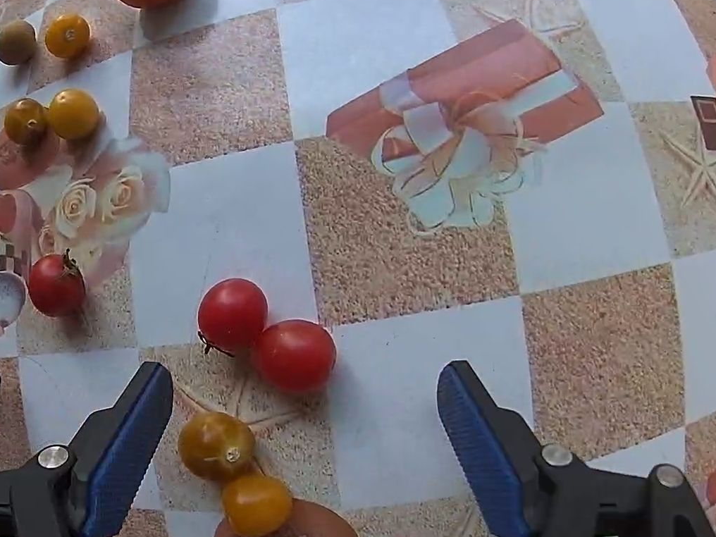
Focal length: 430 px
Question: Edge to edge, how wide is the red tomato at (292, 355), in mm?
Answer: The red tomato at (292, 355): about 22 millimeters.

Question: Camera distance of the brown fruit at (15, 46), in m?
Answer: I'd estimate 0.165 meters.

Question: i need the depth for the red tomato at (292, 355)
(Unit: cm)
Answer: Approximately 11.8 centimeters.

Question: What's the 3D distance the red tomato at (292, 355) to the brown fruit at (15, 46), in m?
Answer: About 0.201 meters.

